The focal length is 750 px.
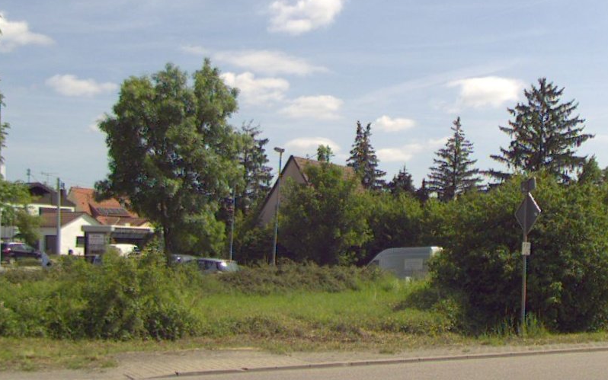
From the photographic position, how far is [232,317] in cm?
1702

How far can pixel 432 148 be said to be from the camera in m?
73.8

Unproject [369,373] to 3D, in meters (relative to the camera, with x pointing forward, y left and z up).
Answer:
(9.70, -0.86, -2.32)

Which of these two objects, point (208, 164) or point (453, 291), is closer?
point (453, 291)

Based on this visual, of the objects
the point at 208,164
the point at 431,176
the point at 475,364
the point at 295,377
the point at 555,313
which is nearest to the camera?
the point at 295,377

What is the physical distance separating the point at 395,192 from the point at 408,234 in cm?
1262

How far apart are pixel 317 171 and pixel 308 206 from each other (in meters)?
1.96

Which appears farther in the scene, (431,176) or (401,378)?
(431,176)

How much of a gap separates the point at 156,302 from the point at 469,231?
10836mm

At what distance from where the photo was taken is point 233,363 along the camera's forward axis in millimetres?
10112

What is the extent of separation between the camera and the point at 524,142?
221 ft

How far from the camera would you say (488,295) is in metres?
21.0

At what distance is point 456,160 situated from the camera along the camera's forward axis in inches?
2892

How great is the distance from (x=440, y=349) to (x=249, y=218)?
49.9 meters

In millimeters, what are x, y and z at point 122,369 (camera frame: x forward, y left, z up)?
(9637, 2357, -2246)

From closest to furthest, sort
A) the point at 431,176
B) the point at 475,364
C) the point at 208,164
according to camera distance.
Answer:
the point at 475,364
the point at 208,164
the point at 431,176

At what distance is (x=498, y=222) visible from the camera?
22.7m

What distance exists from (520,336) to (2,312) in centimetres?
990

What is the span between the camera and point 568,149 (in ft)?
221

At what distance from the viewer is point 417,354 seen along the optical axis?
38.2 ft

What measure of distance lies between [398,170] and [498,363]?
6398cm

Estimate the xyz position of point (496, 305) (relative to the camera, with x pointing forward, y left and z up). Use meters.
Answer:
(21.51, -5.63, -3.24)

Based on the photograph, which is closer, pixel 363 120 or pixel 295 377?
pixel 295 377
